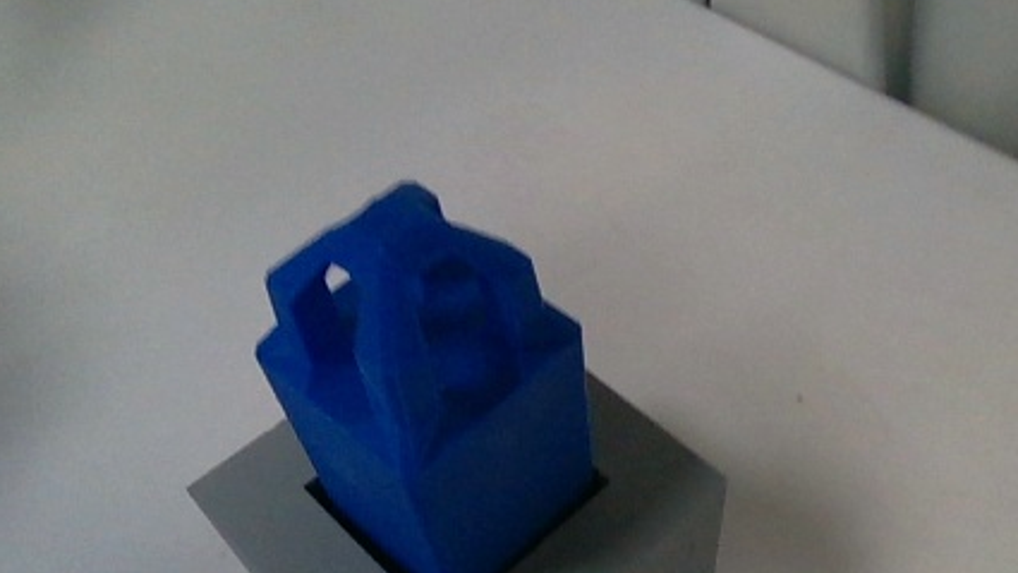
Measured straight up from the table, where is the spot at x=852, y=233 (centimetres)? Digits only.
0.0

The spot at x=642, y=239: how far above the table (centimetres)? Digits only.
0.0

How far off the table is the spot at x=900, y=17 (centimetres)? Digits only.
4.8

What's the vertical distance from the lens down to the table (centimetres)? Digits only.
27.5

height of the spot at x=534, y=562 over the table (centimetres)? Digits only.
8.3

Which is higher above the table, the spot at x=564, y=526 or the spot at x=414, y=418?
spot at x=414, y=418

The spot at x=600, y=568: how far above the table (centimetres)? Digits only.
8.3

